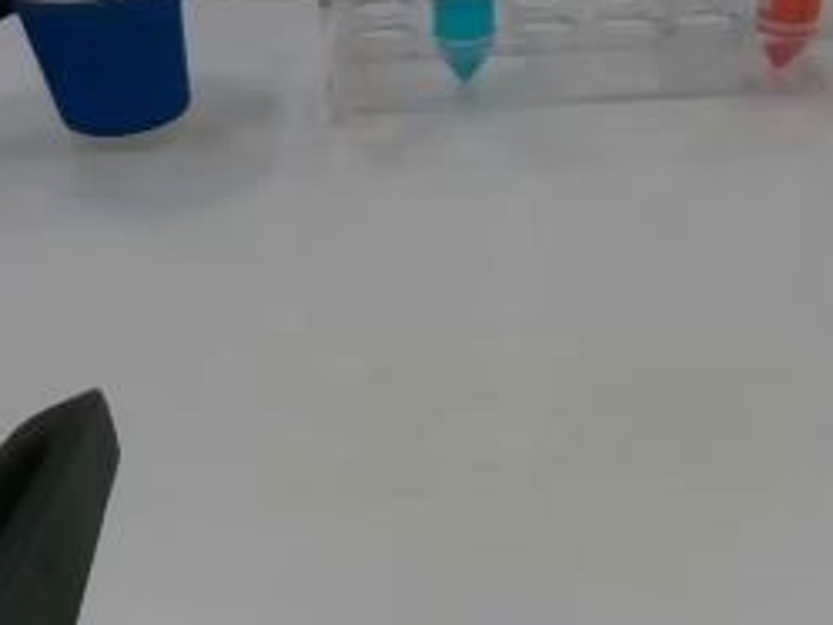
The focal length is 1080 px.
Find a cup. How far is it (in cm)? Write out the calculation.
Position in the image: (118, 28)
Edges: (23, 18), (179, 4)
Apparent size = √((179 - 23)² + (18 - 4)²) = 157 px
True size ≈ 6.3 cm
Depth = focal length × true size / apparent size = 1080 × 6.3 / 157 = 43.3 cm
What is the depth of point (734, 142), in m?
0.470
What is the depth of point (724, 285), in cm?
39.3
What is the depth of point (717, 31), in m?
0.505
